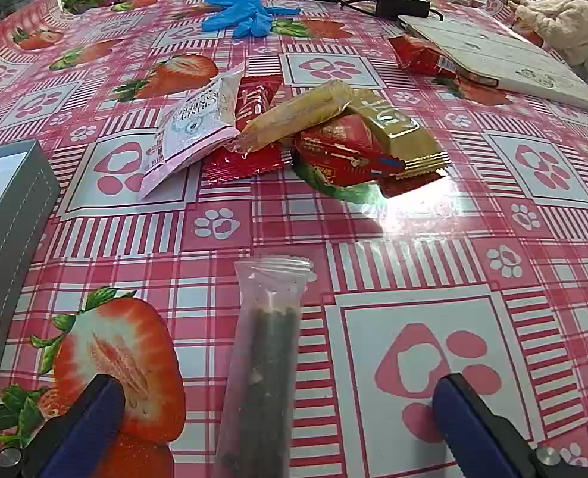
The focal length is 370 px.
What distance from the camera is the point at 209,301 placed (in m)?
0.13

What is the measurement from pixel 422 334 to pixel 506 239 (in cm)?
7.3

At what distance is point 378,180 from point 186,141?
0.302 feet

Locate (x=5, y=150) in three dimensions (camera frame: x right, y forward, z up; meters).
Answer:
(-0.146, 0.141, 0.050)

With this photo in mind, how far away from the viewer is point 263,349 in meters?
0.10

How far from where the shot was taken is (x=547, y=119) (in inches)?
10.12

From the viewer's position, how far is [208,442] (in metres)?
0.10

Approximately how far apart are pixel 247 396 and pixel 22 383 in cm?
8.8

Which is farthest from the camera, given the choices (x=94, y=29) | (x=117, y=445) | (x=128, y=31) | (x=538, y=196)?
(x=94, y=29)

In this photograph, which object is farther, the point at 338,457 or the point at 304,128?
the point at 304,128

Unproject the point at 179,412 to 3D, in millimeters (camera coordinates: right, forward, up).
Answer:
(-36, 101, -54)

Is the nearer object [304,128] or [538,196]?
[304,128]

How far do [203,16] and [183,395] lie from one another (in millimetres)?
433

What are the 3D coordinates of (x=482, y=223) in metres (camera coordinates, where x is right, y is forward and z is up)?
(0.091, 0.160, 0.009)

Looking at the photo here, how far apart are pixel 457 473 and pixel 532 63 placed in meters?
0.45

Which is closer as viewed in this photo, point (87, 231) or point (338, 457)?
point (338, 457)

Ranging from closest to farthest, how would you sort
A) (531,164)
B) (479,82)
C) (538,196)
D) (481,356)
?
(481,356) → (538,196) → (531,164) → (479,82)

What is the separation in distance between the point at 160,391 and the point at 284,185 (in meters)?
0.11

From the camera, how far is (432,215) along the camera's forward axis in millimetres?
162

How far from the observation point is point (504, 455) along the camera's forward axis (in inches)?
2.41

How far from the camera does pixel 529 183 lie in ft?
0.61

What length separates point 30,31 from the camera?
372 millimetres

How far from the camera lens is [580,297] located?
0.440 feet
